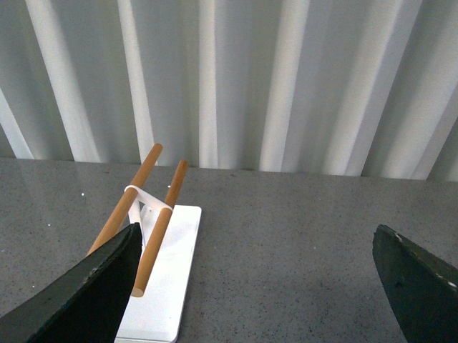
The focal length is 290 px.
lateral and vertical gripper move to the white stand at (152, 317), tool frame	left by 107 mm and down by 268 mm
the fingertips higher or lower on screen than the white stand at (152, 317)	higher
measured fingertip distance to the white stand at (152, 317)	322 mm
